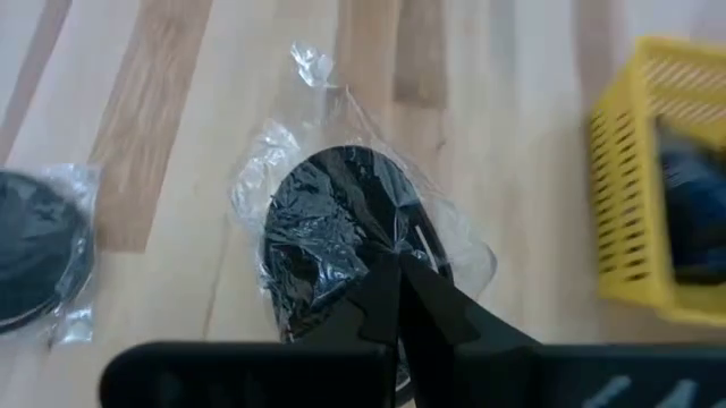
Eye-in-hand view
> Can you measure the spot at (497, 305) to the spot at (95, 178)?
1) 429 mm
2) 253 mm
2
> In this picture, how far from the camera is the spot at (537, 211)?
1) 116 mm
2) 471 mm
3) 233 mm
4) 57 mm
3
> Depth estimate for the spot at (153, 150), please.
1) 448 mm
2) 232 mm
2
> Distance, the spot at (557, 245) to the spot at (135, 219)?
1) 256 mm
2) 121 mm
1
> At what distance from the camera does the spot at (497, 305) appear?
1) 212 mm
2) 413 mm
1
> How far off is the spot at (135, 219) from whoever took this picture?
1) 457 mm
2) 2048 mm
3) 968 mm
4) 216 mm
4
